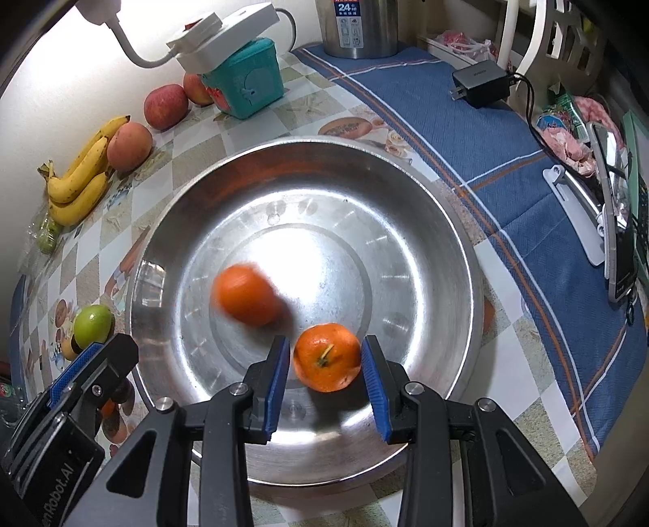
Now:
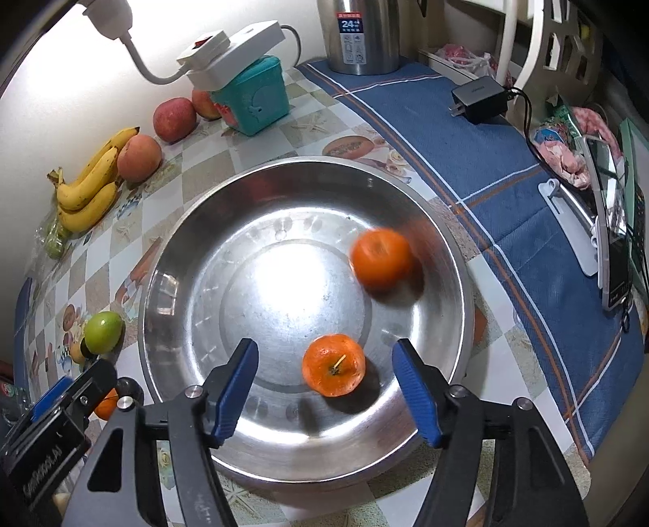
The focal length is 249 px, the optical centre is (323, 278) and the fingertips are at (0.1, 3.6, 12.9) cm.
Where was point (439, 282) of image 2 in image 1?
[445, 268]
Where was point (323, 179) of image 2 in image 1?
[318, 160]
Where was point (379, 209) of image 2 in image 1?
[379, 191]
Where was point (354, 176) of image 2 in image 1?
[351, 156]
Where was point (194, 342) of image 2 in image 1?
[183, 335]
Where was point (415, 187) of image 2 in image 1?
[417, 167]
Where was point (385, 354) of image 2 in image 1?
[387, 346]
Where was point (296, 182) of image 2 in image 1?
[290, 164]
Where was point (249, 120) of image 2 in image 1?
[242, 103]
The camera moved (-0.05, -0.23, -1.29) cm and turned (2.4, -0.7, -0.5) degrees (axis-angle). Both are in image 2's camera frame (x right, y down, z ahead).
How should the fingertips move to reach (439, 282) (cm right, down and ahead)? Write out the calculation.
Match in image 1: (445, 268)
Lens distortion: small
Without the rotation = (445, 268) rotated by (-2.4, 0.7, 0.5) degrees = (449, 279)
Shift in x = 449 - 439 = 10 px
Pixels from centre = 449 - 323 = 126 px
Depth = (focal length * move right - pixels from centre * move ahead) / shift = (249 * (-0.05) - 126 * (-1.29)) / 10 = (-12.45 - (-162.54)) / 10 = 150.09 / 10 = 15.0 cm
Right of the camera ≈ 7.6 cm
Down from the camera ≈ 0.3 cm
From the fingertips = (right, down, depth) - fingertips = (7.6, 0.3, 15.0) - (0.1, 3.6, 12.9) = (7.5, -3.3, 2.1) cm
If I closed now, would that point be between the fingertips? no
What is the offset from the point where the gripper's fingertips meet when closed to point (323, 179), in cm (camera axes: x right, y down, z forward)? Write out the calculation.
Match in image 1: (318, 160)
Lens distortion: small
Without the rotation = (318, 160) rotated by (-2.4, 0.7, 0.5) degrees = (322, 173)
Shift in y = 173 - 179 = -6 px, too small to triangulate
Depth by eye ≈ 18.7 cm
Right of the camera ≈ 0.0 cm
Down from the camera ≈ -7.9 cm
From the fingertips = (right, down, depth) - fingertips = (0.0, -7.9, 18.7) - (0.1, 3.6, 12.9) = (-0.1, -11.5, 5.8) cm
If I closed now, would that point be between the fingertips? no
